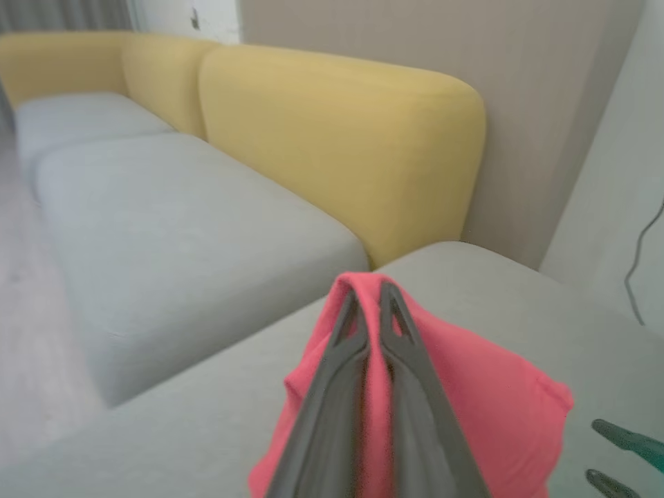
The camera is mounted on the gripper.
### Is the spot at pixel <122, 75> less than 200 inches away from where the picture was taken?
Yes.

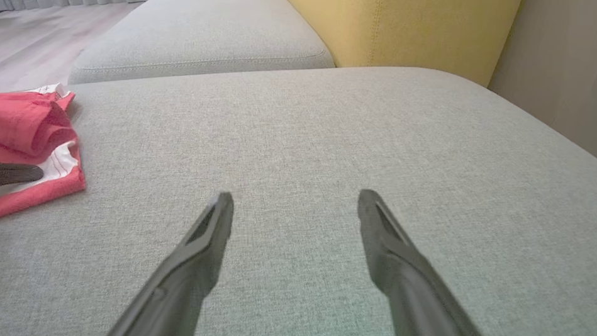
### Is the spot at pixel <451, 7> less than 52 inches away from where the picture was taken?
Yes.

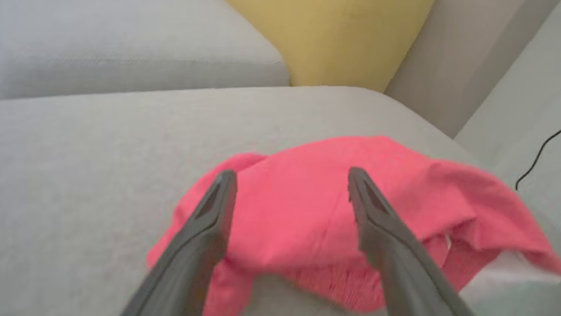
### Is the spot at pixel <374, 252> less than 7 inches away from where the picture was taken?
Yes.

